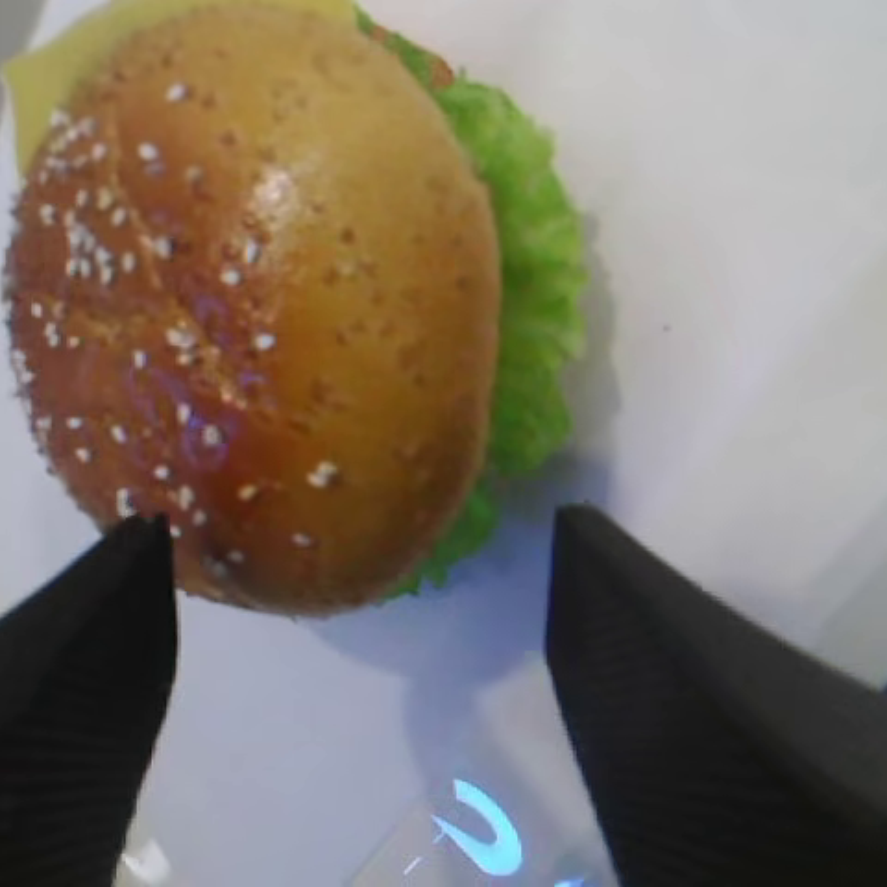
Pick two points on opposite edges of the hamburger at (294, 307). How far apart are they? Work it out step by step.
Actual size ~ 9.2 cm
Opposite edges: (8, 307), (579, 307)
Apparent size = 579 - 8 = 571 px
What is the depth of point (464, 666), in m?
0.19
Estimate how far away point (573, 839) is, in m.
0.17
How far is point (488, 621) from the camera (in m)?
0.18
